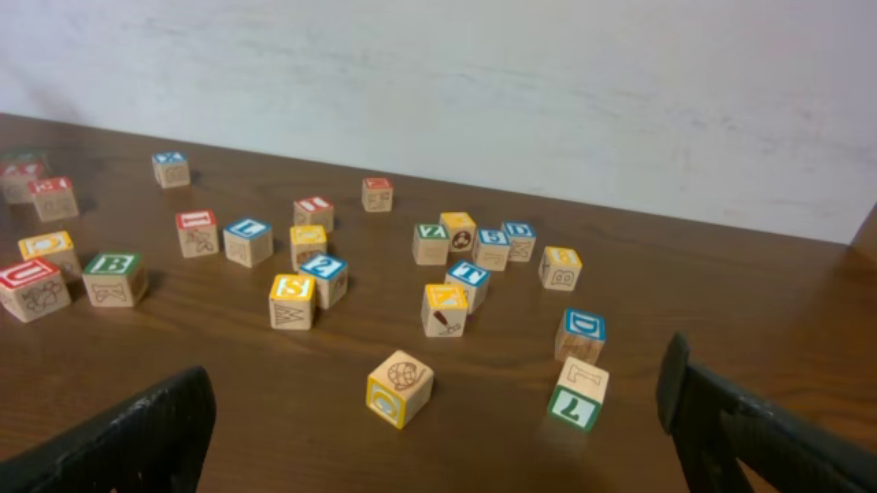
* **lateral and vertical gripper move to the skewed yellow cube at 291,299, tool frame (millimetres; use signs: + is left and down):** [105, 99]
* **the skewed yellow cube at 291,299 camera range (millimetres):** 322
